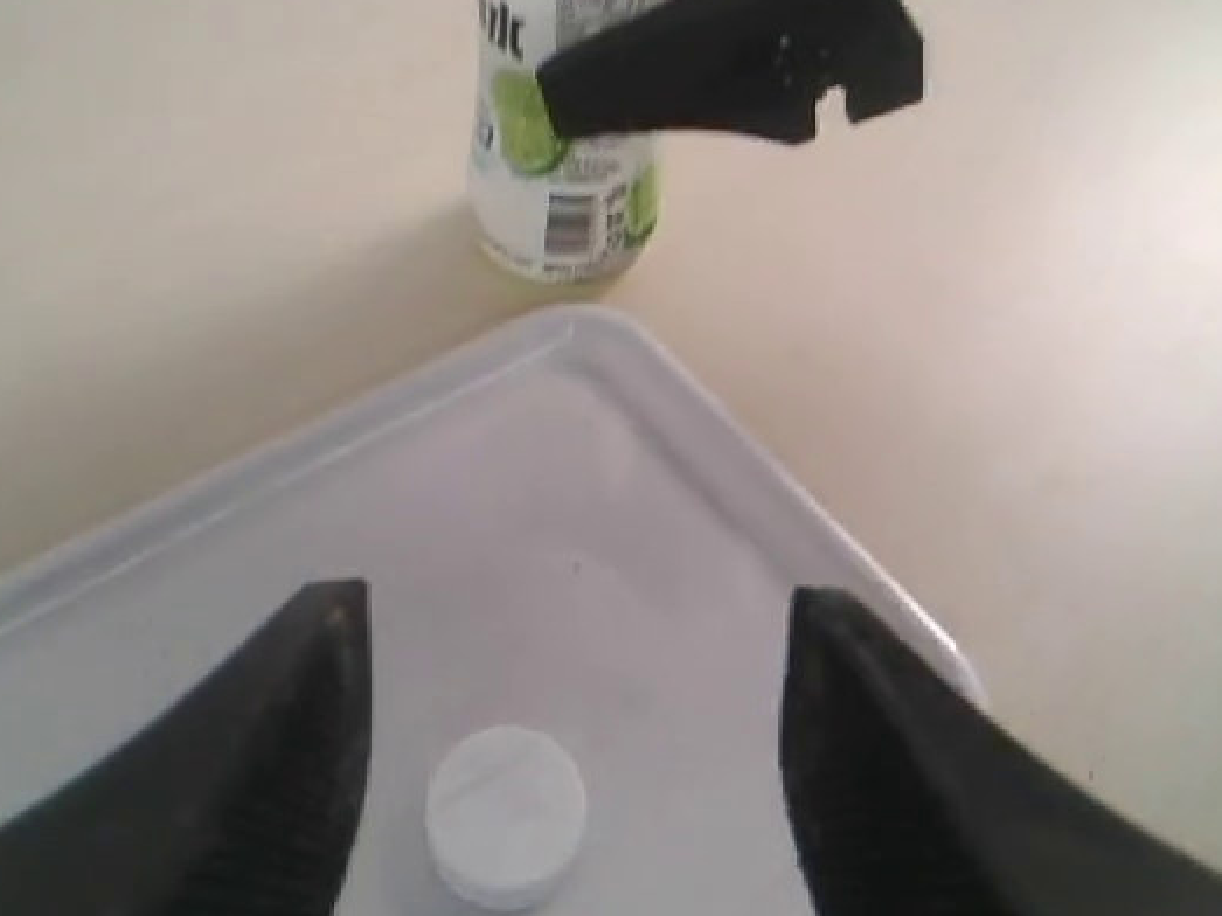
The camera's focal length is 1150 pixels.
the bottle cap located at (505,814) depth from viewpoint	26.8 cm
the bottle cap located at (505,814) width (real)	3.7 cm
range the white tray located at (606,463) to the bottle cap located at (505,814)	10.5 cm
